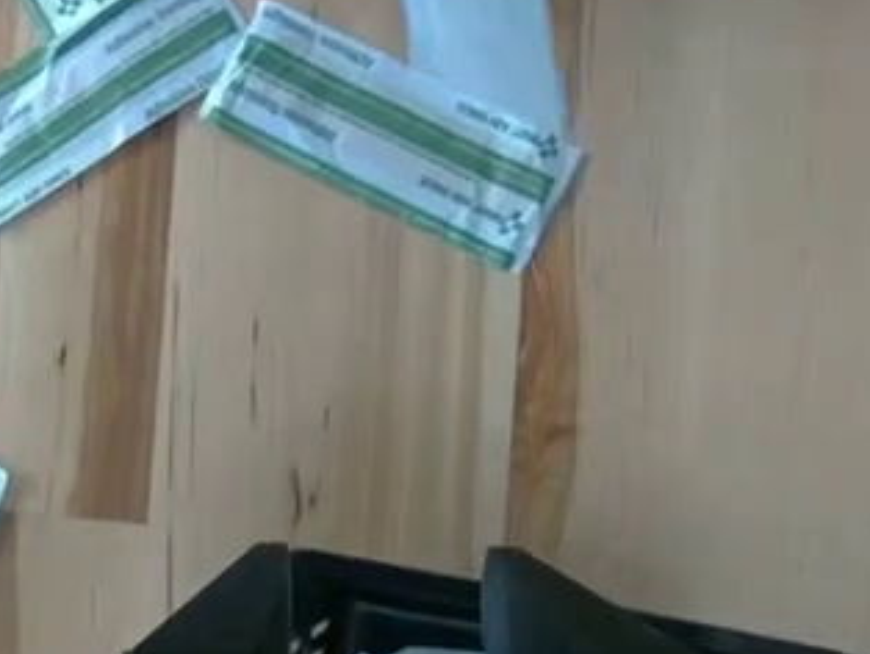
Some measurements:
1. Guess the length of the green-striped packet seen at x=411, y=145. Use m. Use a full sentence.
The longest measurement of the green-striped packet seen at x=411, y=145 is around 0.09 metres.
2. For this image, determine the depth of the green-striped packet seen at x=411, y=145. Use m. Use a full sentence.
In camera coordinates, the green-striped packet seen at x=411, y=145 has a depth of 0.22 metres.
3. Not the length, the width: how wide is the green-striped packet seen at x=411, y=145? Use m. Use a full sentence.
To grasp the green-striped packet seen at x=411, y=145, the gripper must open about 0.03 metres.
